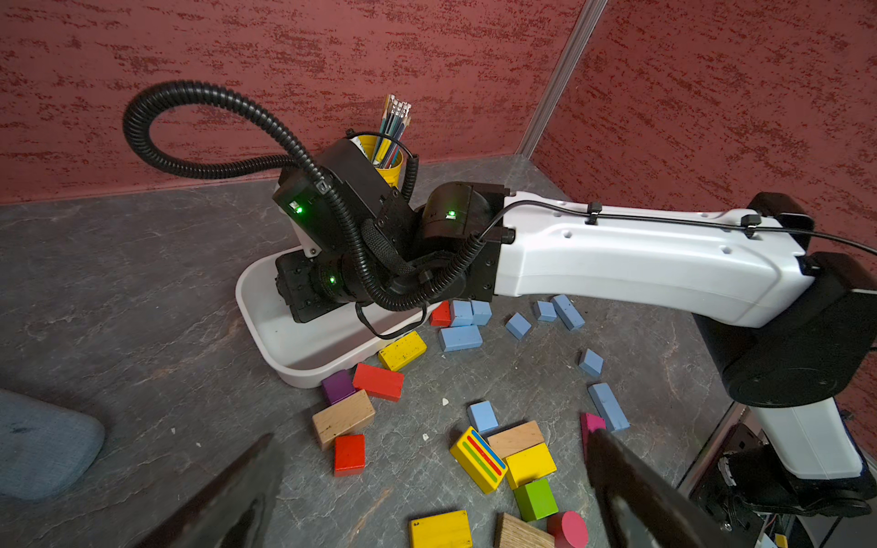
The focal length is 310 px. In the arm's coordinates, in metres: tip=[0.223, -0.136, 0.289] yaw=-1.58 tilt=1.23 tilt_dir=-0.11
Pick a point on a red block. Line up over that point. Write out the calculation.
Red block: pixel (349, 455)
Spot straight below the gripper: (360, 535)
Gap right in the picture ~ -0.022 m
Gap up in the picture ~ 0.057 m
Picture right, in the arm's axes = (cos(yaw), sin(yaw)) = (cos(-1.58), sin(-1.58)) = (-0.009, -1.000)
Picture up, in the arm's axes = (-sin(yaw), cos(yaw)) = (1.000, -0.009)
Move = gap right * picture right + gap up * picture up = -0.022 * (-0.009, -1.000) + 0.057 * (1.000, -0.009) = (0.057, 0.021) m
New position = tip + move = (0.223, -0.136) + (0.057, 0.021) = (0.280, -0.115) m
Length of the move = sqrt(0.057**2 + 0.021**2) = 0.061 m
Lined up to begin with (within 0.02 m)? 0.061 >= 0.02, so no
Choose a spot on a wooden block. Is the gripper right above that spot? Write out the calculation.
Wooden block: pixel (342, 417)
Spot straight below the gripper: (360, 535)
Gap right in the picture ~ -0.034 m
Gap up in the picture ~ 0.090 m
Picture right, in the arm's axes = (cos(yaw), sin(yaw)) = (cos(-1.58), sin(-1.58)) = (-0.009, -1.000)
Picture up, in the arm's axes = (-sin(yaw), cos(yaw)) = (1.000, -0.009)
Move = gap right * picture right + gap up * picture up = -0.034 * (-0.009, -1.000) + 0.090 * (1.000, -0.009) = (0.090, 0.033) m
New position = tip + move = (0.223, -0.136) + (0.090, 0.033) = (0.313, -0.103) m
Length of the move = sqrt(0.090**2 + 0.033**2) = 0.096 m
Lined up (within 0.02 m)? 0.096 >= 0.02, so no
